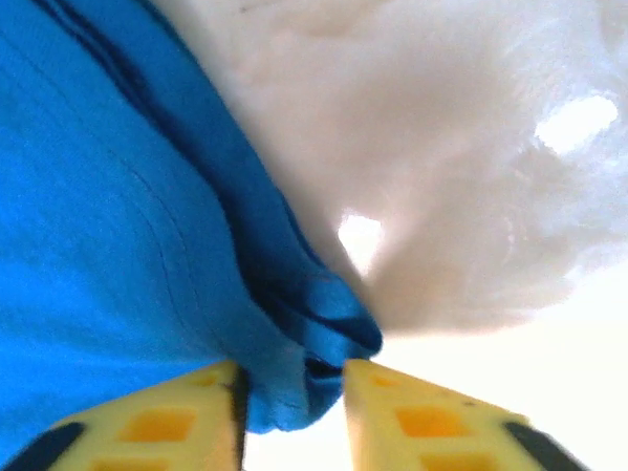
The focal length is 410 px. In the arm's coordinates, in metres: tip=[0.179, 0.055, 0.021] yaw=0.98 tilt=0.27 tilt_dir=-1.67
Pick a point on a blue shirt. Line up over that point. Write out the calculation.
Blue shirt: pixel (314, 388)
Where the gripper would land: (295, 379)
Gap right in the image ≈ 0.005 m
Gap up in the image ≈ -0.004 m
Image right, in the arm's axes = (cos(yaw), sin(yaw)) = (cos(0.98), sin(0.98)) = (0.557, 0.830)
Image up, in the arm's axes = (-sin(yaw), cos(yaw)) = (-0.830, 0.557)
Move = gap right × image right + gap up × image up = 0.005 × (0.557, 0.830) + (-0.004) × (-0.830, 0.557) = (0.006, 0.002) m
Goal = tip + move = (0.179, 0.055) + (0.006, 0.002) = (0.185, 0.057) m
Distance to move = √(0.006² + 0.002²) = 0.006 m
Lined up already (within 0.02 m)? 0.006 < 0.02, so yes
